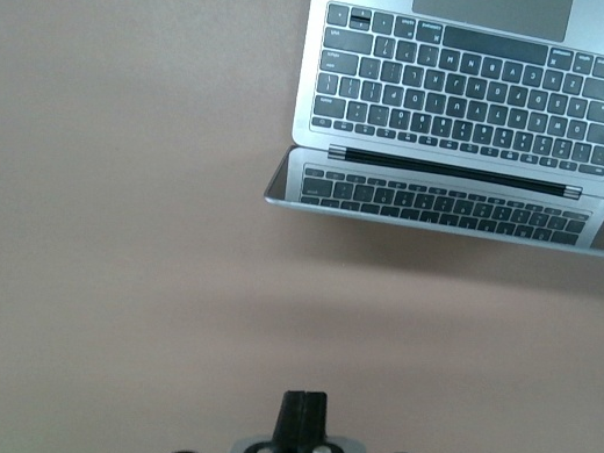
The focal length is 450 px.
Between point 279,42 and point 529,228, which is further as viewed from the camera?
point 279,42

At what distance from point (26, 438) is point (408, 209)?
43.3cm

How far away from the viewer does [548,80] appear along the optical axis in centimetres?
38.3

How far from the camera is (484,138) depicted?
0.390m

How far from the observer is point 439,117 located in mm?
388

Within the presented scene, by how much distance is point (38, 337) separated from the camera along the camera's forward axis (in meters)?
0.421

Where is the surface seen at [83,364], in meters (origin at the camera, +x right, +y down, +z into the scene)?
(-0.203, 0.128, 0.424)

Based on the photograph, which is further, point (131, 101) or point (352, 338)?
point (352, 338)

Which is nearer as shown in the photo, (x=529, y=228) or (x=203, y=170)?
(x=529, y=228)

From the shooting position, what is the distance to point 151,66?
1.279ft

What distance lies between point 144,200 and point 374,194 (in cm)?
23.3

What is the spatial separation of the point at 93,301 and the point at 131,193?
0.347 ft

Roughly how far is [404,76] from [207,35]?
16.8 cm

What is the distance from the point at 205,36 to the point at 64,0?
0.372 feet

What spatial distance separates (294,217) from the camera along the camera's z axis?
0.405 meters

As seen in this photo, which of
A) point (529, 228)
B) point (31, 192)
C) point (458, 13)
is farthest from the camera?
point (31, 192)

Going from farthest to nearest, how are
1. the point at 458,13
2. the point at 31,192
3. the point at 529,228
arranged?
1. the point at 31,192
2. the point at 458,13
3. the point at 529,228

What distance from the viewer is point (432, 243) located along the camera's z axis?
0.408m

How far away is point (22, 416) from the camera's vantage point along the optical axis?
43.1 centimetres

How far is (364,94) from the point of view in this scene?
386 millimetres

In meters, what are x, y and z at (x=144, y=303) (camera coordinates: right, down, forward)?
(-0.143, 0.071, 0.416)

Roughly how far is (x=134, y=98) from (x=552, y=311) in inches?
16.88

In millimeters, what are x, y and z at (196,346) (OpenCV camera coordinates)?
(-98, 113, 422)
